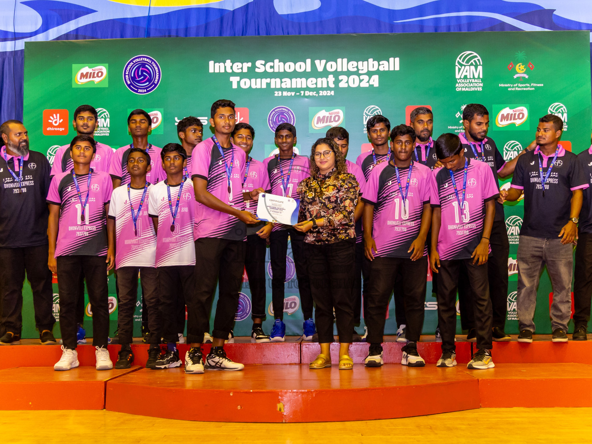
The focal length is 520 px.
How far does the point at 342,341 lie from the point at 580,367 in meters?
1.78

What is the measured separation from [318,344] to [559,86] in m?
3.69

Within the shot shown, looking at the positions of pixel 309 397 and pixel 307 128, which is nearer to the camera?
pixel 309 397

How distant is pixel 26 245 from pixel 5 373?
44.2 inches

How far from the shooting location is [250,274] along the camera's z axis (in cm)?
465

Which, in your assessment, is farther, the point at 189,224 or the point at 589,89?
the point at 589,89

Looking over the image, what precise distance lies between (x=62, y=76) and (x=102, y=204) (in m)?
2.28

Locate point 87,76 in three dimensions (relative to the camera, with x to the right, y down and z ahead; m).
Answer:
(-2.23, -1.56, 5.56)

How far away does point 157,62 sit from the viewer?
5.52 meters

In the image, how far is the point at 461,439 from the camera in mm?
2705

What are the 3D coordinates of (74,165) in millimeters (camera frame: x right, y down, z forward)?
(-1751, -444, 4113)

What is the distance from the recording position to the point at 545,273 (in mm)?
5298

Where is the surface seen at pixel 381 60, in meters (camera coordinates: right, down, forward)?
(0.90, -1.69, 5.43)

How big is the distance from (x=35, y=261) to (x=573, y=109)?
5.39 metres

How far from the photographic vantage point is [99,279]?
3.98 m

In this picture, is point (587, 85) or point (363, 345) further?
point (587, 85)

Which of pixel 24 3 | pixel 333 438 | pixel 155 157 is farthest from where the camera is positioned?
pixel 24 3

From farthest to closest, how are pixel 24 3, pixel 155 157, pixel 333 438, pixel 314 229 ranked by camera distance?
pixel 24 3 > pixel 155 157 > pixel 314 229 > pixel 333 438

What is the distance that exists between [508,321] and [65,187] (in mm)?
4342

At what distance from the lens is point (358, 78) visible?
544 centimetres

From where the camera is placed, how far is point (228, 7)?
5.88 metres

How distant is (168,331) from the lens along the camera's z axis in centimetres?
389

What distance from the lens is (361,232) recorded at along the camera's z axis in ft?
14.5
